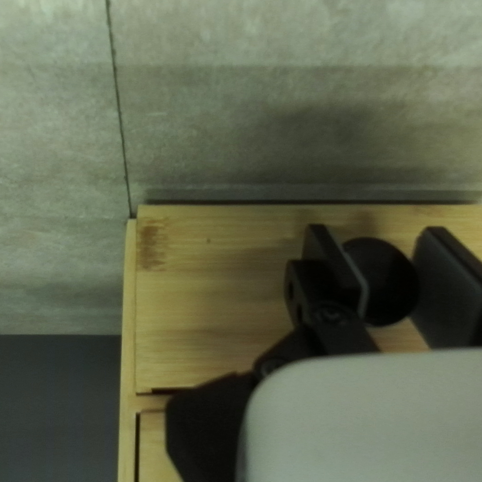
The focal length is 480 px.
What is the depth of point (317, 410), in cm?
7.3
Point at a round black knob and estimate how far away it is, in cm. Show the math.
Pixel: (382, 281)
Opposite edges: (373, 238), (397, 321)
Size in the image = √((397 − 373)² + (321 − 238)²) = 86 px
Physical size ≈ 2.9 cm
Distance = focal length × physical size ÷ size in the image = 480 × 2.9 ÷ 86 = 16.2 cm
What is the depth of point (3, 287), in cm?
33.1
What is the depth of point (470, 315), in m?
0.12
